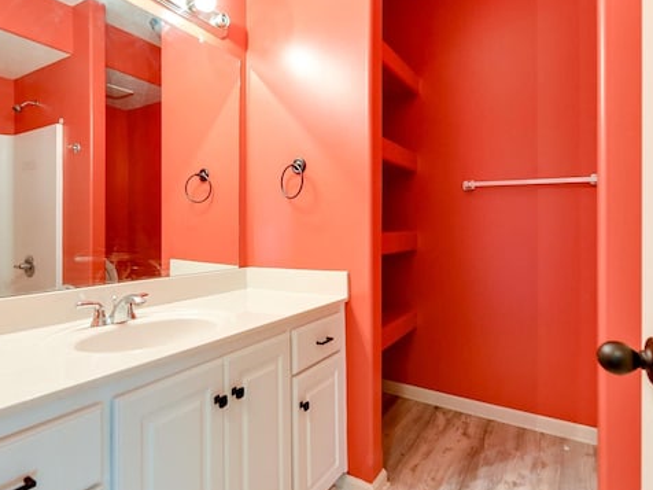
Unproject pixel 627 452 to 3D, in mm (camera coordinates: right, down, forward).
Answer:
(592, 411, 863)

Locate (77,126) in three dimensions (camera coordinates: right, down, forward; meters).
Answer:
(-0.85, -0.40, 1.24)

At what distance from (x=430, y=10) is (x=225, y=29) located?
1.32m

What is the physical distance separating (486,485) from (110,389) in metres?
1.62

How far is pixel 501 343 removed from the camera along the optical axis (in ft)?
7.49

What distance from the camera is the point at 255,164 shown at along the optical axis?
5.99 feet

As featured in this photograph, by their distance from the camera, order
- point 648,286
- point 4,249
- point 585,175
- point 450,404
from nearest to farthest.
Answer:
point 648,286
point 4,249
point 585,175
point 450,404

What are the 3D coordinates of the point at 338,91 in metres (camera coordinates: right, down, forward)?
(0.04, -0.63, 1.61)

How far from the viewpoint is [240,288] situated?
5.93 ft

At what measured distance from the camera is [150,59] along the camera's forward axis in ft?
4.93

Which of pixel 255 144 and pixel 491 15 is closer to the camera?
pixel 255 144

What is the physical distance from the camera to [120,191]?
4.62 ft

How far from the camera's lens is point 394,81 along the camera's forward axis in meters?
2.18

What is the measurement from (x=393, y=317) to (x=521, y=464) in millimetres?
842

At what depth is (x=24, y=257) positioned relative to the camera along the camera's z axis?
1095 millimetres

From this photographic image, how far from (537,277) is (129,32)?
223 centimetres

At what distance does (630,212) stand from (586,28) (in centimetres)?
169

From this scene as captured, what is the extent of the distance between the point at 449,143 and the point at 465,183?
0.85 ft

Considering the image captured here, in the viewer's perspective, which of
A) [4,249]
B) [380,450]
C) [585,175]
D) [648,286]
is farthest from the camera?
[585,175]

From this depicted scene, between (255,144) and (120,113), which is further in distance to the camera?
(255,144)

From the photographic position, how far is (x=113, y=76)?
1.37 metres

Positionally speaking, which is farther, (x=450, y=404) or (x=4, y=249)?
(x=450, y=404)

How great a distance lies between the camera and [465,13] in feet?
7.52
